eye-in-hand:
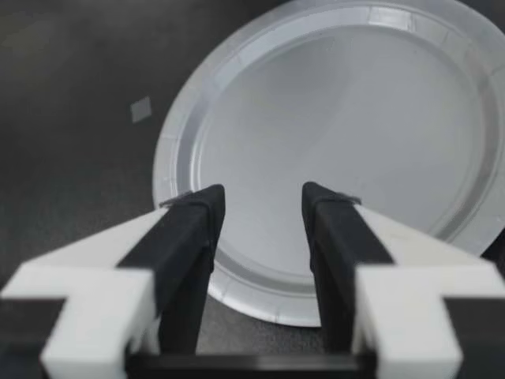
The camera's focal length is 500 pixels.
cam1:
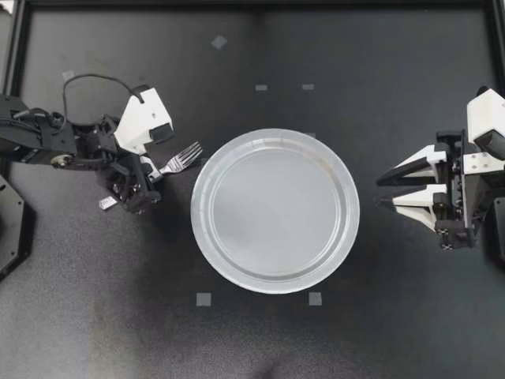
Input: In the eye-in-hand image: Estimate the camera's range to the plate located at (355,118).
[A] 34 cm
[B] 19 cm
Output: [A]
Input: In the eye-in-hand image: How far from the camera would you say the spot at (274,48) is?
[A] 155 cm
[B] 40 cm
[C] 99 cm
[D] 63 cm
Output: [B]
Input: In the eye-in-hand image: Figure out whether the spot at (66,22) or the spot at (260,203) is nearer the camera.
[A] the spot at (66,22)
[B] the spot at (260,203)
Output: [B]
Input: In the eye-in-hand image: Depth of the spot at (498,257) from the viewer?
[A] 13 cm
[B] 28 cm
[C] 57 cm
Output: [B]
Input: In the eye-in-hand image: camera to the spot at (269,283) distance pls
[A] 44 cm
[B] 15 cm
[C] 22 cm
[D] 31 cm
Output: [D]
